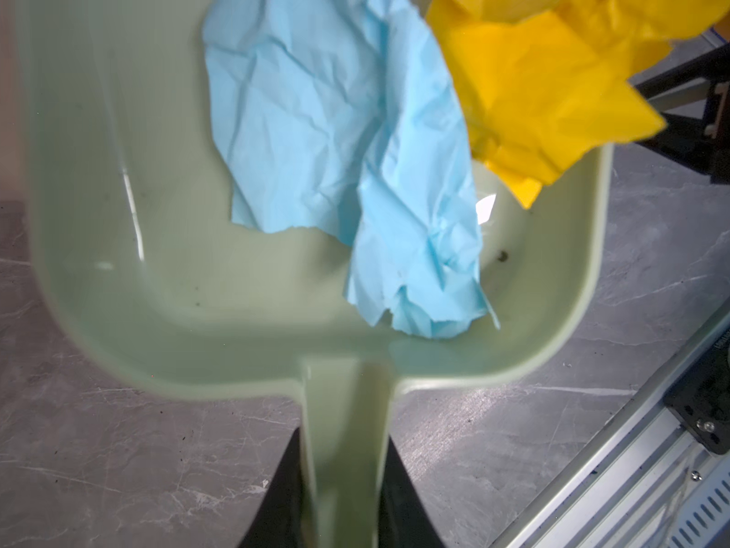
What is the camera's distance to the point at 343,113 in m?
0.079

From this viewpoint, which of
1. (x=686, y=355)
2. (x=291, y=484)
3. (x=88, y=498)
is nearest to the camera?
(x=291, y=484)

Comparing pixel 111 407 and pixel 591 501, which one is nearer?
pixel 111 407

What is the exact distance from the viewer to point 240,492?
0.325 m

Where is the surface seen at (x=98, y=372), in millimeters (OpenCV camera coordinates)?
(-304, 104, 326)

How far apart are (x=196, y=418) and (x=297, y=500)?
12.82 inches

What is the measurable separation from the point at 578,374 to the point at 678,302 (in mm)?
137

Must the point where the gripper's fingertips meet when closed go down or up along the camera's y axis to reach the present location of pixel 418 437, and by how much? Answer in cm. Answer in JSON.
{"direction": "down", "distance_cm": 11.6}

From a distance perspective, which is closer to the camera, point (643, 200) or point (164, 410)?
point (164, 410)

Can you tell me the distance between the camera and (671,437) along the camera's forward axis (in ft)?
1.181

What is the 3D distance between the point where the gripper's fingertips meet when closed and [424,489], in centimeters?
30.2

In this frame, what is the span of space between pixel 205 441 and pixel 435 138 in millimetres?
376

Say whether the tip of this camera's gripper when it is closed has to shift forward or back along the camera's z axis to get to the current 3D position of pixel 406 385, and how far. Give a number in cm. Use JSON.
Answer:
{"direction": "back", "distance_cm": 2.5}

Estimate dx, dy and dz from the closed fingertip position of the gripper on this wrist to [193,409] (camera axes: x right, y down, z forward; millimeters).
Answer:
(-184, 92, 235)

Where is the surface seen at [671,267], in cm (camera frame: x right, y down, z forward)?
(34.3, -0.7, 37.4)

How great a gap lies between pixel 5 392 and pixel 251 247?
46.2cm

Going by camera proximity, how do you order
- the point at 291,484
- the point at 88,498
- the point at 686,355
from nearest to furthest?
the point at 291,484 < the point at 88,498 < the point at 686,355

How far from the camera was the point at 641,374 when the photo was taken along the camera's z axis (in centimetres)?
36.2

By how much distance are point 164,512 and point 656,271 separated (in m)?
0.599

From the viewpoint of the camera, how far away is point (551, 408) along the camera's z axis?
35.3 centimetres

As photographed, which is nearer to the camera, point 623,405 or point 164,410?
point 164,410

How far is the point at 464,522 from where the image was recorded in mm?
337

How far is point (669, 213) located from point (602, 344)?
164 mm

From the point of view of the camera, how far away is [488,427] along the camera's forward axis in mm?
347

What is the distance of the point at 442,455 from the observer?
34.1 centimetres

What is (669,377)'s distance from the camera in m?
0.364

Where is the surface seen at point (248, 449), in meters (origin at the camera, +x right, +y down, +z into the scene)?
(-0.128, 0.179, 0.329)
